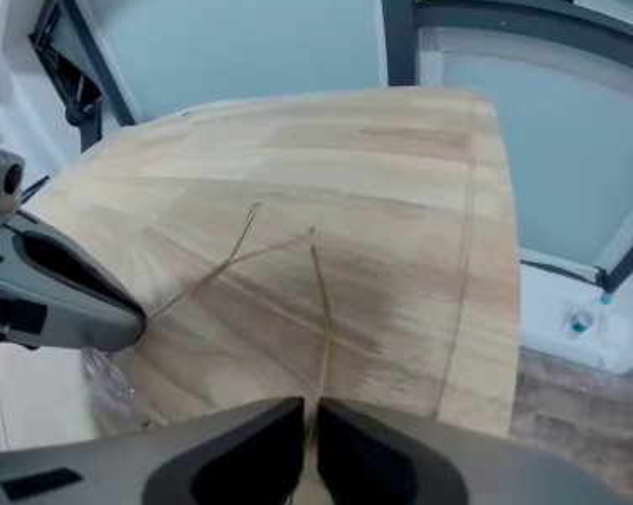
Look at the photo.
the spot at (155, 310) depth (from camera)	0.157 meters
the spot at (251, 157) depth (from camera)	0.294 meters
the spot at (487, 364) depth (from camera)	0.098 meters
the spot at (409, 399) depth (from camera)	0.095 meters
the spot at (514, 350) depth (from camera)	0.098 meters
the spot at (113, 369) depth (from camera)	0.126 meters
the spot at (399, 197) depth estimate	0.190 meters
